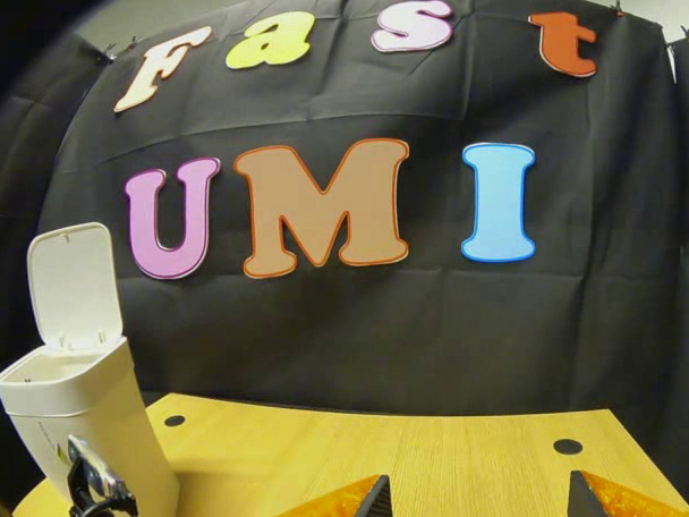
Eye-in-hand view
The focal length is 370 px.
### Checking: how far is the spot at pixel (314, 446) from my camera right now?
about 592 millimeters

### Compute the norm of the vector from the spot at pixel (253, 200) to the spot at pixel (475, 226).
about 491 millimeters

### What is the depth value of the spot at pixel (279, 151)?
about 828 millimeters

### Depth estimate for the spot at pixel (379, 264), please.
about 777 millimeters

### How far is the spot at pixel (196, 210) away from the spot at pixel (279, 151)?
about 243 millimeters

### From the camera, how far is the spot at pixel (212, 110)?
about 878 millimeters

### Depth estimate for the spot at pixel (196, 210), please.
about 855 millimeters

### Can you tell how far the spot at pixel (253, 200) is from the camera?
about 833 millimeters

